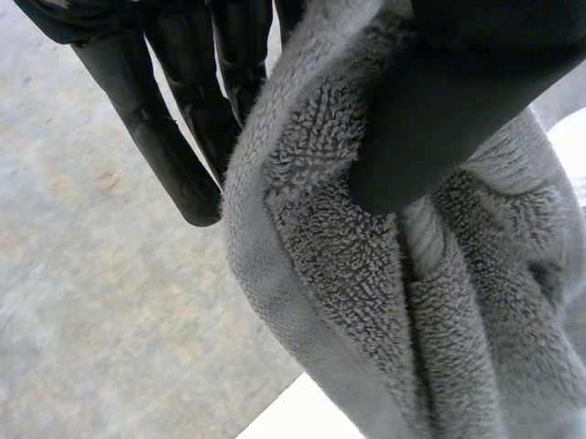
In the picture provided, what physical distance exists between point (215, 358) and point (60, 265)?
249 mm

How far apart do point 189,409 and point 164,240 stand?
0.25 metres

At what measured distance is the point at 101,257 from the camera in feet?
1.62

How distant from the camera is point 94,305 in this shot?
48.7 cm

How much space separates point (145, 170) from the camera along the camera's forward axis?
52.3 centimetres

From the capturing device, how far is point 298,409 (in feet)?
1.63

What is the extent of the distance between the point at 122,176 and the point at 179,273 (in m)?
0.16

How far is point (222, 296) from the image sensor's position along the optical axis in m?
0.54

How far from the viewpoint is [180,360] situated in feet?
1.69

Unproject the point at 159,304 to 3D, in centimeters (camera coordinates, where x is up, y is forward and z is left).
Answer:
(-11.7, 51.3, 19.2)

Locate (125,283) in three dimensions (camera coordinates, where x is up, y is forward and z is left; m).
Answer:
(-0.085, 0.502, 0.235)

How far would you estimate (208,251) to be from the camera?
0.54m

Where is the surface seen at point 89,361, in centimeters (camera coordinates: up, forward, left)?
(-18.7, 47.8, 27.5)

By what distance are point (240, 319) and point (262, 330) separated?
0.129ft

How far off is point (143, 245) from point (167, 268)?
4.7 centimetres

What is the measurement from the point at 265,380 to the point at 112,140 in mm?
422

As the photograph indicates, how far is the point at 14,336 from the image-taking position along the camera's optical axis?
45.5 centimetres

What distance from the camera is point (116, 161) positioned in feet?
1.68
